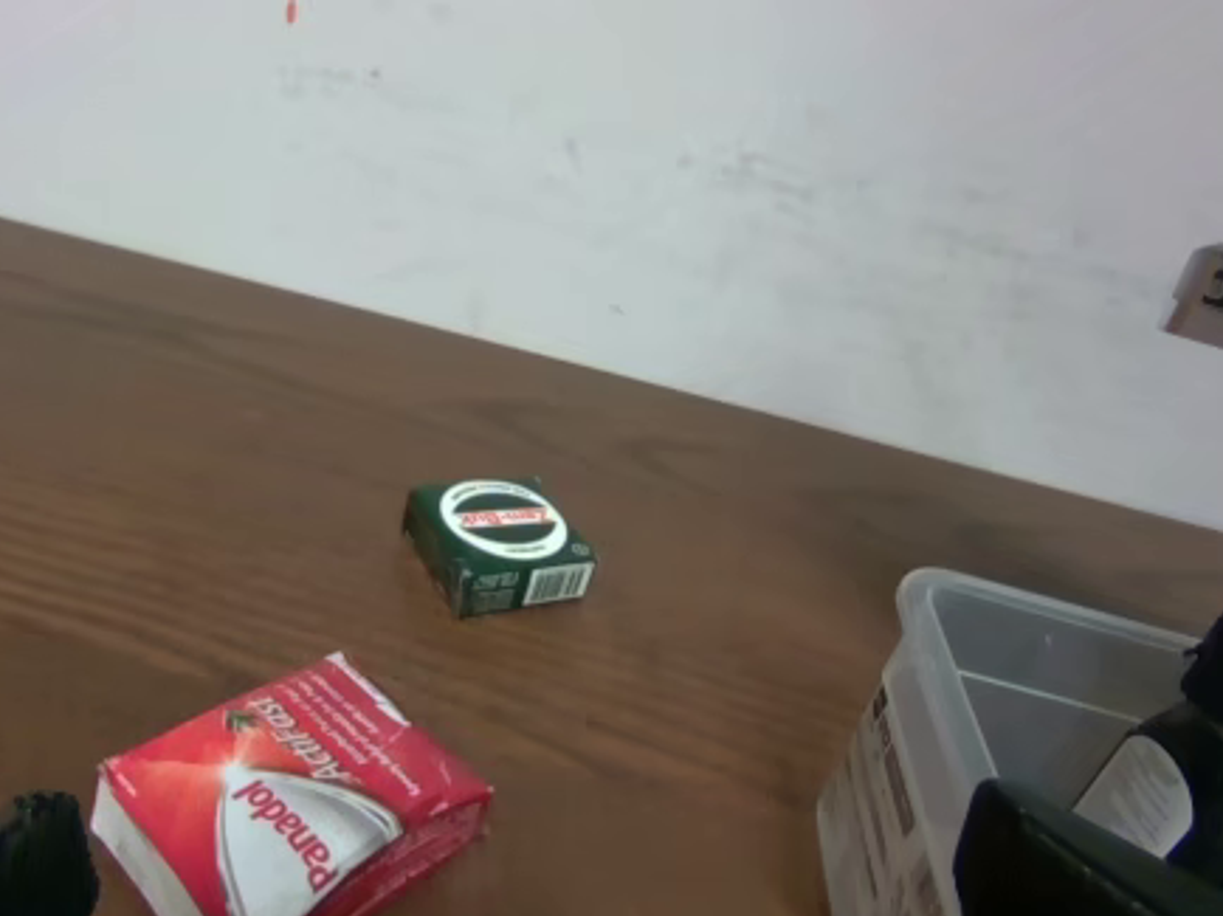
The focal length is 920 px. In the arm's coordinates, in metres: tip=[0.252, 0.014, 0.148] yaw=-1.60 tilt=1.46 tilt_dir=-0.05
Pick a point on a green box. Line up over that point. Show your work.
Green box: pixel (505, 553)
Where the gripper would land: below the picture
Error right in the picture: about 0.033 m
Error up in the picture: about 0.242 m
Picture right, in the arm's axes = (cos(yaw), sin(yaw)) = (cos(-1.60), sin(-1.60)) = (-0.029, -1.000)
Picture up, in the arm's axes = (-sin(yaw), cos(yaw)) = (1.000, -0.029)
Move = error right * picture right + error up * picture up = 0.033 * (-0.029, -1.000) + 0.242 * (1.000, -0.029) = (0.241, -0.040) m
Target = tip + move = (0.252, 0.014) + (0.241, -0.040) = (0.493, -0.026) m
Distance to move = sqrt(0.241^2 + (-0.040)^2) = 0.244 m
Lined up to begin with (within 0.02 m)? 0.244 >= 0.02, so no
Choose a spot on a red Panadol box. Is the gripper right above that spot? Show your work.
Red Panadol box: pixel (291, 804)
Where the gripper would land: below the picture
Error right in the picture: about -0.026 m
Error up in the picture: about 0.098 m
Picture right, in the arm's axes = (cos(yaw), sin(yaw)) = (cos(-1.60), sin(-1.60)) = (-0.029, -1.000)
Picture up, in the arm's axes = (-sin(yaw), cos(yaw)) = (1.000, -0.029)
Move = error right * picture right + error up * picture up = -0.026 * (-0.029, -1.000) + 0.098 * (1.000, -0.029) = (0.099, 0.023) m
Target = tip + move = (0.252, 0.014) + (0.099, 0.023) = (0.351, 0.037) m
Distance to move = sqrt(0.099^2 + 0.023^2) = 0.102 m
Lined up (within 0.02 m)? 0.102 >= 0.02, so no
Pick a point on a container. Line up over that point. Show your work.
Container: pixel (1024, 675)
Where the gripper would land: below the picture
Error right in the picture: about 0.192 m
Error up in the picture: about 0.156 m
Picture right, in the arm's axes = (cos(yaw), sin(yaw)) = (cos(-1.60), sin(-1.60)) = (-0.029, -1.000)
Picture up, in the arm's axes = (-sin(yaw), cos(yaw)) = (1.000, -0.029)
Move = error right * picture right + error up * picture up = 0.192 * (-0.029, -1.000) + 0.156 * (1.000, -0.029) = (0.150, -0.197) m
Target = tip + move = (0.252, 0.014) + (0.150, -0.197) = (0.402, -0.183) m
Distance to move = sqrt(0.150^2 + (-0.197)^2) = 0.248 m
Lined up to begin with (within 0.02 m)? 0.248 >= 0.02, so no
